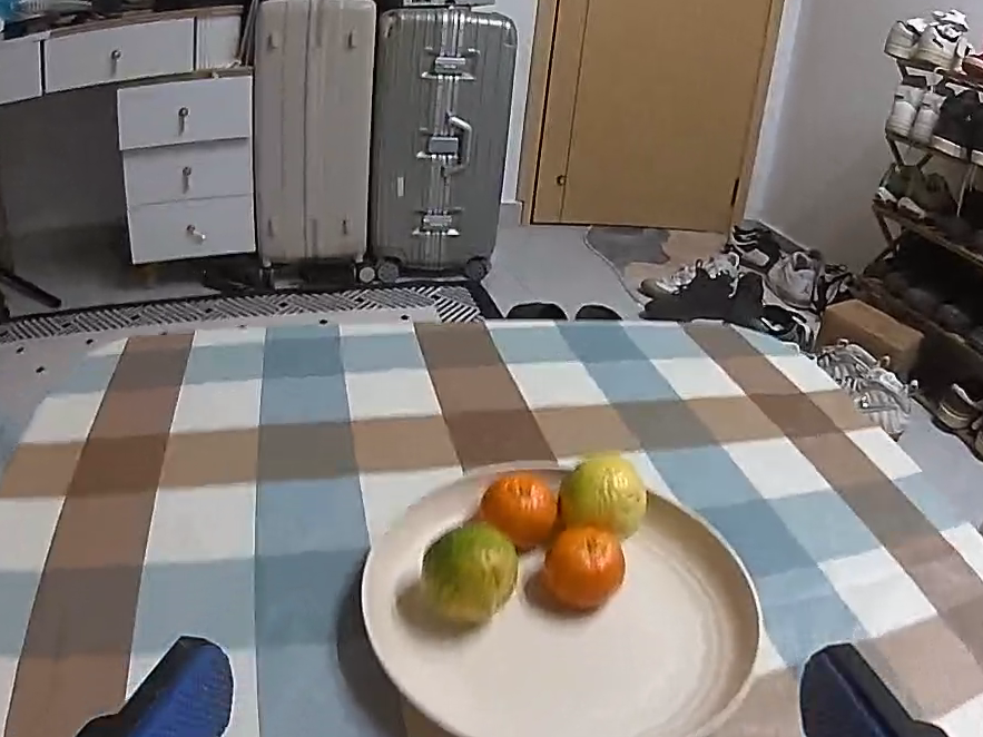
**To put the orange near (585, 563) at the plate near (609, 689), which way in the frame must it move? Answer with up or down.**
down

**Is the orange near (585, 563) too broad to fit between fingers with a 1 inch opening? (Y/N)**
Y

